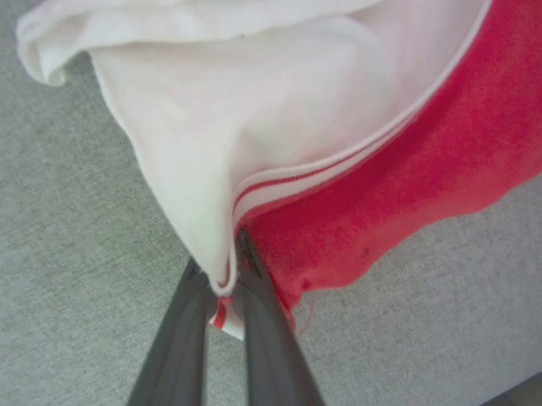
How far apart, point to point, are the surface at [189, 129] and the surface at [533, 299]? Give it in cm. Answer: ~17.3 cm
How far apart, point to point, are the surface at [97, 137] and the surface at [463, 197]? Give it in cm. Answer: ~14.2 cm
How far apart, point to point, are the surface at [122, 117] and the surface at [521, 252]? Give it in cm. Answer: ~17.4 cm
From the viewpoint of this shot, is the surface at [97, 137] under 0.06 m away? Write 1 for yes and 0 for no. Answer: 0
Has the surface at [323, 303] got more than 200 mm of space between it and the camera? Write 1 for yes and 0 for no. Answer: 0
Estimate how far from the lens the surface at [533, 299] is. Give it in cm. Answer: ~14.0 cm
